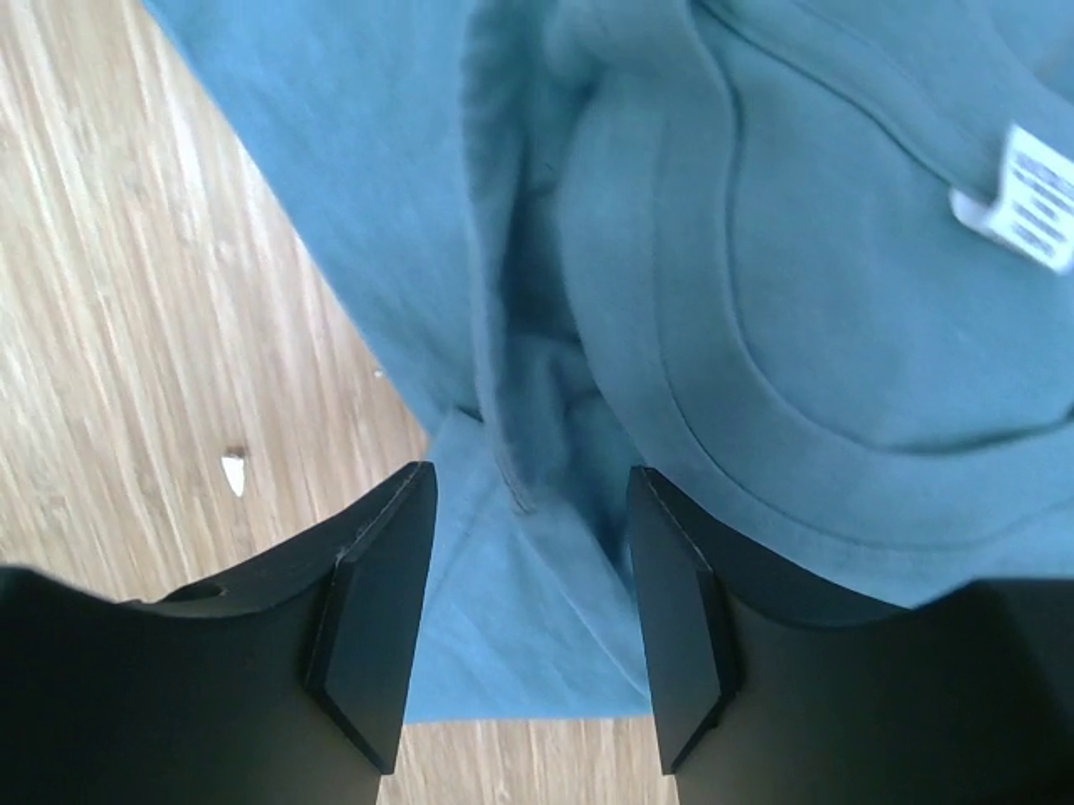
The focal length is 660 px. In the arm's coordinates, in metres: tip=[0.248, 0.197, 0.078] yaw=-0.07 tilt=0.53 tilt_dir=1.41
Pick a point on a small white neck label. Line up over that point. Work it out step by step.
Small white neck label: at (1031, 217)
Spot straight below the gripper: (524, 439)
Error right in the picture ≈ 0.098 m
Error up in the picture ≈ 0.059 m
Picture right, in the arm's axes = (cos(yaw), sin(yaw)) = (cos(-0.07), sin(-0.07)) = (0.998, -0.070)
Picture up, in the arm's axes = (-sin(yaw), cos(yaw)) = (0.070, 0.998)
Move = error right * picture right + error up * picture up = 0.098 * (0.998, -0.070) + 0.059 * (0.070, 0.998) = (0.102, 0.052) m
New position = tip + move = (0.248, 0.197) + (0.102, 0.052) = (0.350, 0.249) m
Length of the move = sqrt(0.102^2 + 0.052^2) = 0.114 m
Lined up already (within 0.02 m)? 0.114 >= 0.02, so no
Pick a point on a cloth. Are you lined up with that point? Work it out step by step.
Cloth: at (505, 250)
Spot straight below the gripper: (524, 439)
Error right in the picture ≈ -0.005 m
Error up in the picture ≈ 0.047 m
Picture right, in the arm's axes = (cos(yaw), sin(yaw)) = (cos(-0.07), sin(-0.07)) = (0.998, -0.070)
Picture up, in the arm's axes = (-sin(yaw), cos(yaw)) = (0.070, 0.998)
Move = error right * picture right + error up * picture up = -0.005 * (0.998, -0.070) + 0.047 * (0.070, 0.998) = (-0.002, 0.047) m
New position = tip + move = (0.248, 0.197) + (-0.002, 0.047) = (0.246, 0.244) m
Length of the move = sqrt((-0.002)^2 + 0.047^2) = 0.047 m
Lined up (within 0.02 m)? 0.047 >= 0.02, so no
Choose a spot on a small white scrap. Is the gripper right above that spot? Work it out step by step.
Small white scrap: at (232, 462)
Spot straight below the gripper: (524, 439)
Error right in the picture ≈ -0.096 m
Error up in the picture ≈ -0.027 m
Picture right, in the arm's axes = (cos(yaw), sin(yaw)) = (cos(-0.07), sin(-0.07)) = (0.998, -0.070)
Picture up, in the arm's axes = (-sin(yaw), cos(yaw)) = (0.070, 0.998)
Move = error right * picture right + error up * picture up = -0.096 * (0.998, -0.070) + (-0.027) * (0.070, 0.998) = (-0.098, -0.020) m
New position = tip + move = (0.248, 0.197) + (-0.098, -0.020) = (0.150, 0.177) m
Length of the move = sqrt((-0.098)^2 + (-0.020)^2) = 0.100 m
Lined up (within 0.02 m)? 0.100 >= 0.02, so no
